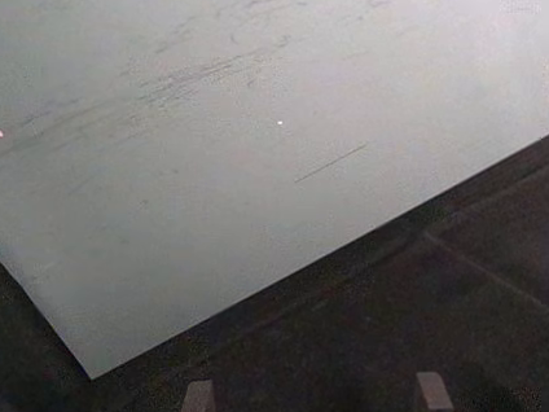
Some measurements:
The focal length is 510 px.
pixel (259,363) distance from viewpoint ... 0.37 metres
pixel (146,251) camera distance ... 0.73 metres
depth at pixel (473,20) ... 0.76 metres
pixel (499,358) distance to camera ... 0.30 metres
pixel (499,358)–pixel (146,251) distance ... 0.53 metres
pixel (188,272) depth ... 0.76 metres
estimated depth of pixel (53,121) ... 0.64 metres
